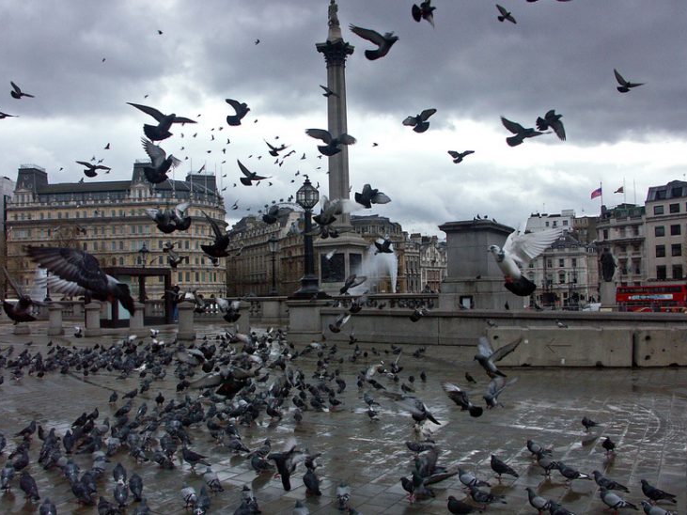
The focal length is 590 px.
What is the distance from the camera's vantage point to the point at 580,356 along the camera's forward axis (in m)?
15.1

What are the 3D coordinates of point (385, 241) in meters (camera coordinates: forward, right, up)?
(18.00, 1.30, 0.47)

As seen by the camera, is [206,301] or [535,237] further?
[206,301]

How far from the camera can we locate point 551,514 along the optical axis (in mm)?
5366

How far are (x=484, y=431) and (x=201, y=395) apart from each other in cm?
595

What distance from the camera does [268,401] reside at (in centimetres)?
1038

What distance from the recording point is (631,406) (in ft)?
35.1

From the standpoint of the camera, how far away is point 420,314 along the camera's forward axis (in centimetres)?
1749

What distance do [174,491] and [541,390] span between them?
8.39 m

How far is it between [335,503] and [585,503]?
2.67 metres

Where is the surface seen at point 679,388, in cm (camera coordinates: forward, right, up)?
(1226, 704, -274)

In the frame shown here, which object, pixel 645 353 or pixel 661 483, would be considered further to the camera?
pixel 645 353

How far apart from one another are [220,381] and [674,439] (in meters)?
6.62

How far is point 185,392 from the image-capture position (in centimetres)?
1312

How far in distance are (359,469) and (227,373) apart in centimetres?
238

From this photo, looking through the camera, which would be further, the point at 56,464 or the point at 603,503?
the point at 56,464

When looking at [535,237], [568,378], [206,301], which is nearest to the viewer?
[535,237]

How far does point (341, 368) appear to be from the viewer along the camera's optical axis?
53.9 feet

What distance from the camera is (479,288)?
23034 millimetres

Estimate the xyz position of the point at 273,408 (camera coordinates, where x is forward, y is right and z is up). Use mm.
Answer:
(10143, -1219, -2609)

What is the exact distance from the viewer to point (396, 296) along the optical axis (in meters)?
28.2

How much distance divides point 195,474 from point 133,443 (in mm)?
1197

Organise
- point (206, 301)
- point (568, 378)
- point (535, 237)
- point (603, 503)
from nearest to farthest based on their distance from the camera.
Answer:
point (603, 503) → point (535, 237) → point (568, 378) → point (206, 301)
